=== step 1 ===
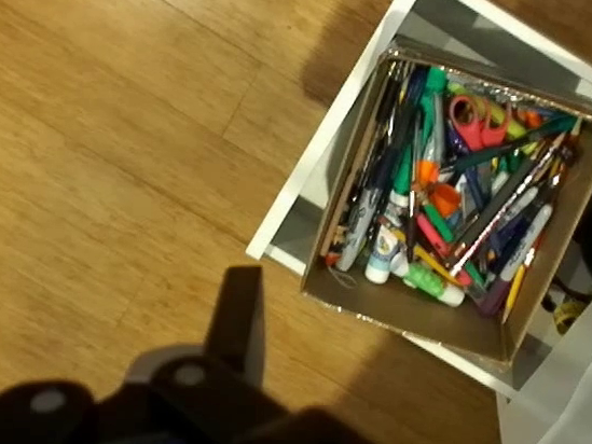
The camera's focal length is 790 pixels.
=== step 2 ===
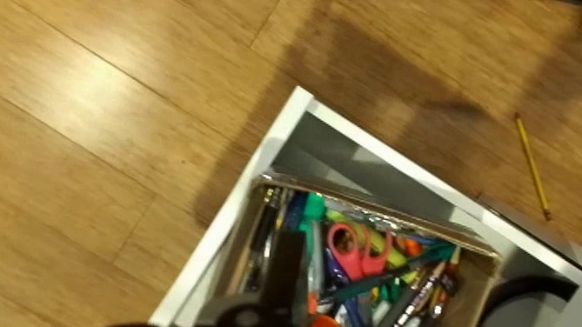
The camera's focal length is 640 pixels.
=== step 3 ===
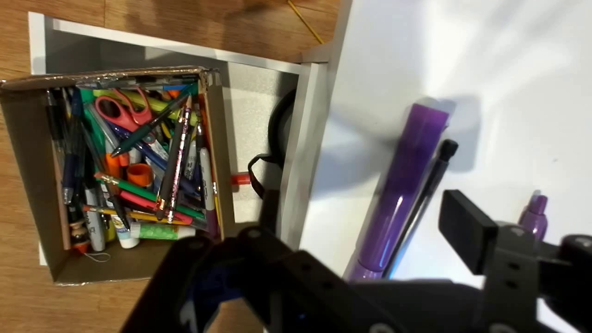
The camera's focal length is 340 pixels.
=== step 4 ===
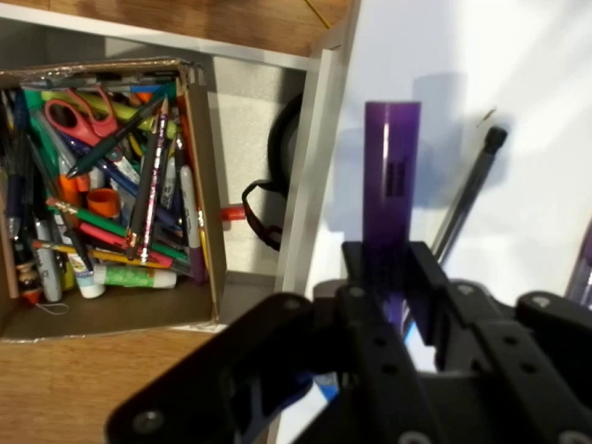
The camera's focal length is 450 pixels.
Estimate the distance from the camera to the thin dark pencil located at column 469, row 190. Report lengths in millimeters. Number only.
207
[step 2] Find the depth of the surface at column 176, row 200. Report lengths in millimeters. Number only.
1089
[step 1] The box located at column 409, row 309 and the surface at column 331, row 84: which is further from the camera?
surface at column 331, row 84
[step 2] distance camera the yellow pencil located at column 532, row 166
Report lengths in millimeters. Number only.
1034
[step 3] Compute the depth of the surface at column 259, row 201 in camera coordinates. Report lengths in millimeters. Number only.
630
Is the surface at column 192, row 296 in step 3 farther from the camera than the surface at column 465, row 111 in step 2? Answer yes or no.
no
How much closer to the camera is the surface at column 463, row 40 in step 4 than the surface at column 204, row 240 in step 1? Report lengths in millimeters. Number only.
1172
